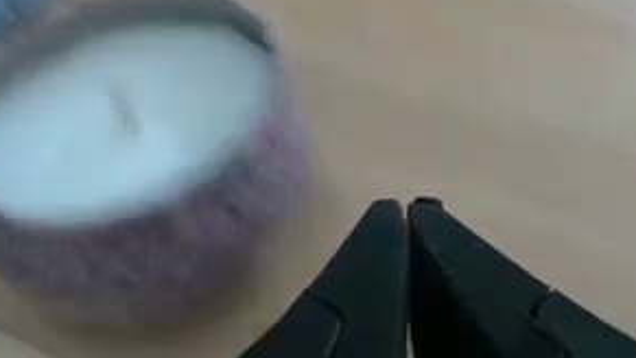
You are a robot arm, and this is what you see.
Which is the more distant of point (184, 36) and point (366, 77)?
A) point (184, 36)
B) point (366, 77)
B)
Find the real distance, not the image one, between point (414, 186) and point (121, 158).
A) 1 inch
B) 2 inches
B)
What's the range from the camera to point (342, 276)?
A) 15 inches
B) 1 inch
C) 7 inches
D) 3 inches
D)
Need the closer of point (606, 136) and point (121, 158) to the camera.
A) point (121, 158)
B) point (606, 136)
A)
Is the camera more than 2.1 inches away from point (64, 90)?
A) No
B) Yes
B)
